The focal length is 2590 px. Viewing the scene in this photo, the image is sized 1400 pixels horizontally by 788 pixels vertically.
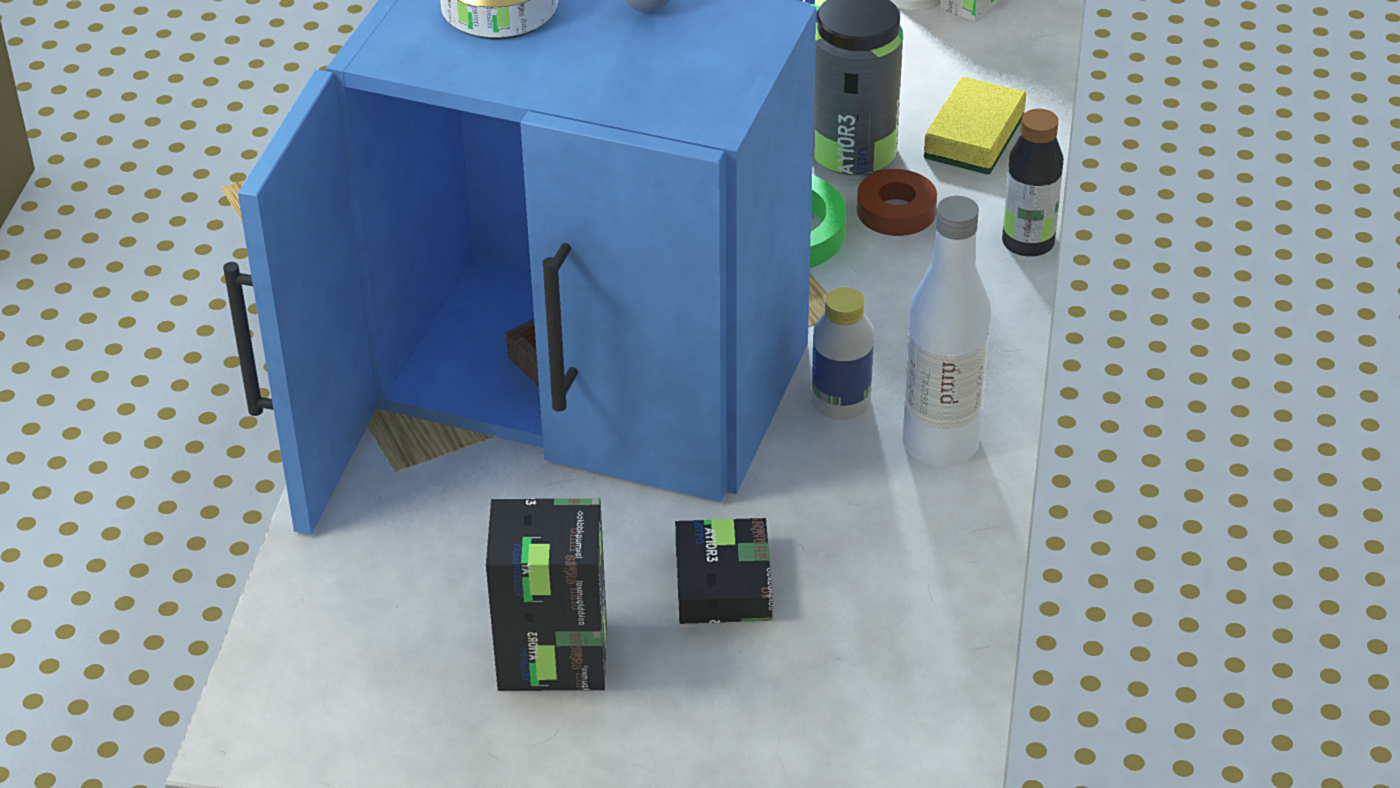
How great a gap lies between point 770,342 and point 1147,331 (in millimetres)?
1470

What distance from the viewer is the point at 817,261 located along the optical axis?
2177 millimetres

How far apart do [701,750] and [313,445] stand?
37.7 centimetres

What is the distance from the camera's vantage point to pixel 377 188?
1938 mm

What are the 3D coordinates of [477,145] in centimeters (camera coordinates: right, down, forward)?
(-17.9, -20.0, 208.6)

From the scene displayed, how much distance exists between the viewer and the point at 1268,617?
2.984m

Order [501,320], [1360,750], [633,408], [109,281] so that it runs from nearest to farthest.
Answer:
[633,408]
[501,320]
[1360,750]
[109,281]

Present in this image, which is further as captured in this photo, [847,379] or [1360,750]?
[1360,750]

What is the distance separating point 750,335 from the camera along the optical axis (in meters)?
1.912

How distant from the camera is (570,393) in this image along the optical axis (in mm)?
1948

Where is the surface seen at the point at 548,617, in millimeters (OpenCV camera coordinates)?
(-105, 154, 1786)

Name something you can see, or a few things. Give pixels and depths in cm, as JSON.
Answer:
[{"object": "jar", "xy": [857, 85], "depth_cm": 220.0}, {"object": "bottle", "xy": [1033, 186], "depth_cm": 213.7}]

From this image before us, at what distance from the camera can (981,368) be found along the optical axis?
6.399 ft

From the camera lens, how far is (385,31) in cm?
186.7

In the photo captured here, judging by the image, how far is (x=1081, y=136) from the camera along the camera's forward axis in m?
3.659

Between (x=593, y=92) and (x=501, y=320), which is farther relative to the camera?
(x=501, y=320)

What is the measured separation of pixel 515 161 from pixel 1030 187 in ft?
1.397

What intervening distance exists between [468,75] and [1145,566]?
1.463 metres
